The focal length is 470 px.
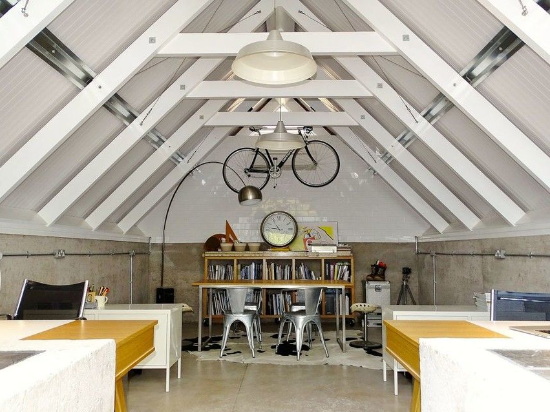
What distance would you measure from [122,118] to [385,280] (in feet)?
16.6

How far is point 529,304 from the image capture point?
301 cm

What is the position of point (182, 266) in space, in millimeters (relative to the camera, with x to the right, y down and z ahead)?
(-1619, 1057, 8207)

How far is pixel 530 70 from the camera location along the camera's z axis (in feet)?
10.4

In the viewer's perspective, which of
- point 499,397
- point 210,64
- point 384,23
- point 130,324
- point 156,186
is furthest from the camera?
point 156,186

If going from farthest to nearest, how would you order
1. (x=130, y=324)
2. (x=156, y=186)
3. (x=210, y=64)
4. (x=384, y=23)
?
(x=156, y=186), (x=210, y=64), (x=384, y=23), (x=130, y=324)

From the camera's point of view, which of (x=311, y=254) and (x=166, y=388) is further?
(x=311, y=254)

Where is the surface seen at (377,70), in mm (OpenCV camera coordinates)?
(1111, -1481, 5050)

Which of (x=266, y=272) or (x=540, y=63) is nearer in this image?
(x=540, y=63)

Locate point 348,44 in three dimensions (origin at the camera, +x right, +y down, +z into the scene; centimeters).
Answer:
(68, -150, 432)

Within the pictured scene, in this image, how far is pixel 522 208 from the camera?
472 cm

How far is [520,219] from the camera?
4749 mm

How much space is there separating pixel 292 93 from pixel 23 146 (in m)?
2.99

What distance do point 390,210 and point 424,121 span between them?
3.52 meters

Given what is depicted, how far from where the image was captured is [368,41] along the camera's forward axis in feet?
14.1

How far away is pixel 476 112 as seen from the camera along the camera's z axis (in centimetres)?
377

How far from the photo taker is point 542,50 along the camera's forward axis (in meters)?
2.72

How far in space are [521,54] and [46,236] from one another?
4643 millimetres

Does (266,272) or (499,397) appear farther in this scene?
(266,272)

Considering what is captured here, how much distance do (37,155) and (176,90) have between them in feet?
5.66

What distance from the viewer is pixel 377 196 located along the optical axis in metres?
8.21

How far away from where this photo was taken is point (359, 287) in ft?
26.5

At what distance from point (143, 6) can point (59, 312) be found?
8.09ft
